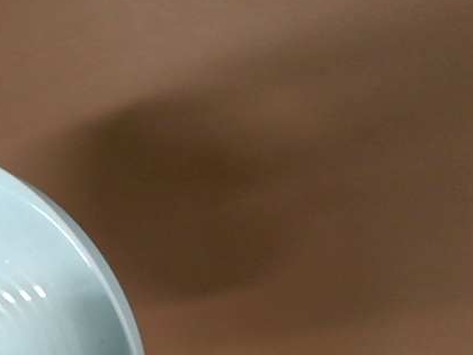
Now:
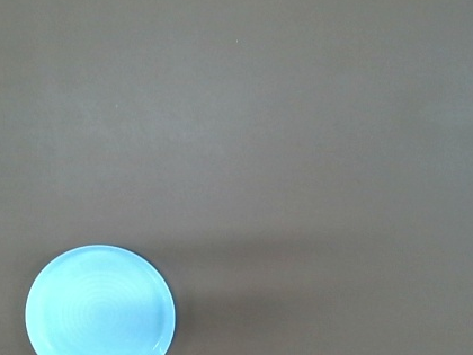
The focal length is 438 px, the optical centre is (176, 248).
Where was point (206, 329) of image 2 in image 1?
[388, 225]
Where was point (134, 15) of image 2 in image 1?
out of view
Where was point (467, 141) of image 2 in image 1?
out of view
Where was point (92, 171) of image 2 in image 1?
[190, 35]
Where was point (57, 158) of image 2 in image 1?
[135, 28]
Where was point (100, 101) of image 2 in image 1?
out of view
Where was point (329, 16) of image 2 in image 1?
out of view
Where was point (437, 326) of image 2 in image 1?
out of view
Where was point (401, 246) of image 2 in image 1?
out of view
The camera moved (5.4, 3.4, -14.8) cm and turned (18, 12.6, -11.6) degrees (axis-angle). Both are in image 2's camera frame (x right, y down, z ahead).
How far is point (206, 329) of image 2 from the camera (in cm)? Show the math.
Match in image 1: (388, 225)
Lens distortion: small
Corrected for the turn = (388, 225) rotated by (-18, -12.6, 11.6) degrees = (272, 394)
Disparity in x = 272 - 206 = 66 px
Pixels from centre = 272 - 176 = 96 px
Depth = (focal length · move right - pixels from centre · move ahead) / disparity = (438 · 5.4 - 96 · (-14.8)) / 66 = (2365.2 - (-1420.8)) / 66 = 3786 / 66 = 57.4 cm
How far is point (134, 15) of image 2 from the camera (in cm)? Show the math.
Match in image 1: out of view, so can't triangulate
Estimated depth ≈ 50.3 cm
